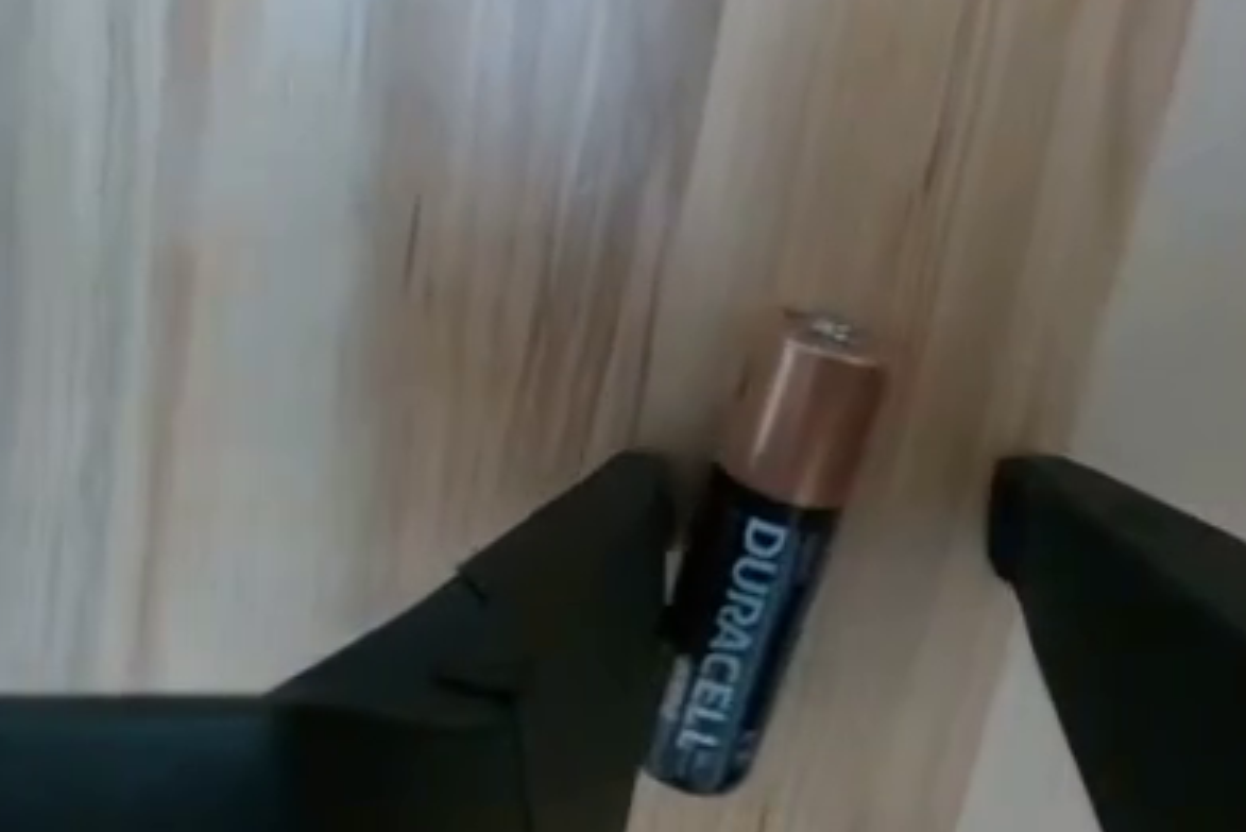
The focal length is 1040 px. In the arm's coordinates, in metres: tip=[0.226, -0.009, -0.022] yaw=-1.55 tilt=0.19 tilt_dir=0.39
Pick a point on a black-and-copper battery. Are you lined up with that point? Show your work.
Black-and-copper battery: pixel (753, 594)
Where the gripper would land: (838, 498)
Gap right in the picture ≈ -0.007 m
Gap up in the picture ≈ -0.001 m
Picture right, in the arm's axes = (cos(yaw), sin(yaw)) = (cos(-1.55), sin(-1.55)) = (0.021, -1.000)
Picture up, in the arm's axes = (-sin(yaw), cos(yaw)) = (1.000, 0.021)
Move = gap right * picture right + gap up * picture up = -0.007 * (0.021, -1.000) + (-0.001) * (1.000, 0.021) = (-0.001, 0.007) m
Target = tip + move = (0.226, -0.009) + (-0.001, 0.007) = (0.225, -0.002) m
Length of the move = sqrt((-0.001)^2 + 0.007^2) = 0.007 m
Lined up (within 0.02 m)? 0.007 < 0.02, so yes
